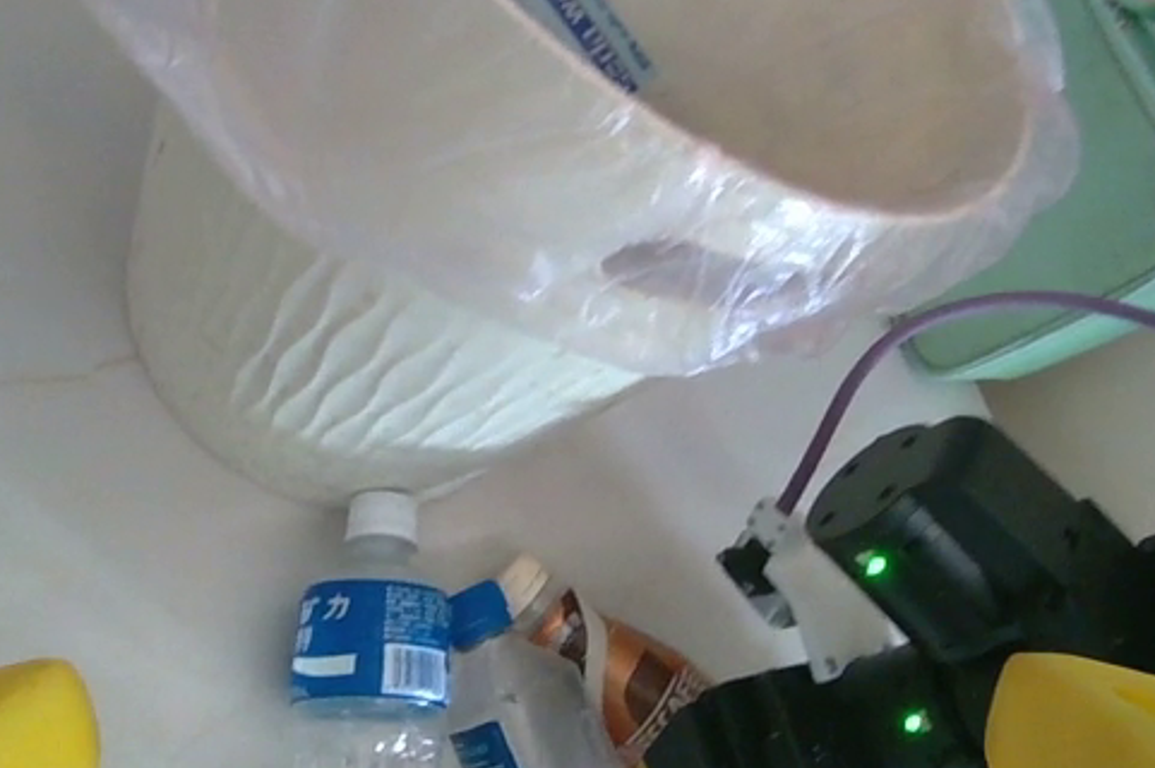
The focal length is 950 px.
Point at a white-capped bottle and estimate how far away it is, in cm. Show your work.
Location: (370, 646)
Edge pixels: (294, 698), (445, 707)
Apparent size = sqrt((445 - 294)^2 + (707 - 698)^2) = 151 px
Real size ≈ 5.9 cm
Distance from the camera = focal length * real size / apparent size = 950 * 5.9 / 151 = 37.1 cm
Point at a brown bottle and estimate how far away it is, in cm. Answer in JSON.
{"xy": [637, 680], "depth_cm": 42.7}
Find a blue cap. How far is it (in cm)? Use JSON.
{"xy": [479, 610], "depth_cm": 41.4}
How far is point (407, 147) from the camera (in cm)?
21.9
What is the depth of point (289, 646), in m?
0.404
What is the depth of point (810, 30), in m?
0.386
